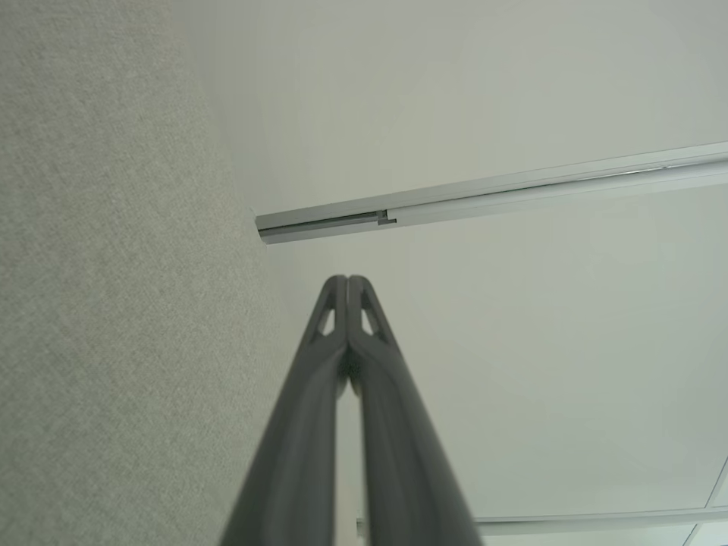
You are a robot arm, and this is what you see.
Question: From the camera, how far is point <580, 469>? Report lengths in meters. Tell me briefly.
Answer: Roughly 1.017 meters from the viewpoint.

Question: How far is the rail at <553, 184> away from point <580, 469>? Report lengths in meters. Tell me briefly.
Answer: About 0.821 meters.

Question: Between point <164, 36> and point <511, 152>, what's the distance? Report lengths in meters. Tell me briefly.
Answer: About 0.535 meters.

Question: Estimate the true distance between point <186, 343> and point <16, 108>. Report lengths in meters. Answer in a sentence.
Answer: I'd say 0.155 meters.

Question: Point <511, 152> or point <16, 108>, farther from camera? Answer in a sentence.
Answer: The farther one is point <511, 152>.

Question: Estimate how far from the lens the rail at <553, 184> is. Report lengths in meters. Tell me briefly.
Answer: About 0.654 meters from the camera.

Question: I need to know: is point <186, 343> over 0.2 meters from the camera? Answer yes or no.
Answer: Yes.

